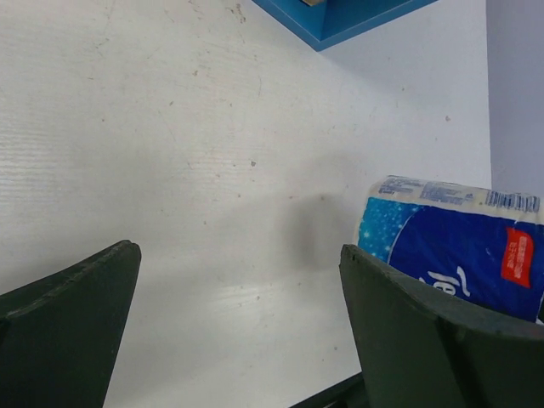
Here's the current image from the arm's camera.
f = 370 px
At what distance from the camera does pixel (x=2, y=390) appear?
approx. 7 cm
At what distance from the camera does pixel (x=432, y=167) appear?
approx. 54 cm
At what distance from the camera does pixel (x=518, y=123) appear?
approx. 69 cm
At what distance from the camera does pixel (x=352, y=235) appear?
approx. 41 cm
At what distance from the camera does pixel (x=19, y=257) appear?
approx. 20 cm
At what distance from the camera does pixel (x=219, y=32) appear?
approx. 30 cm
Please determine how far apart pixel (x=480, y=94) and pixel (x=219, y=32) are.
approx. 56 cm
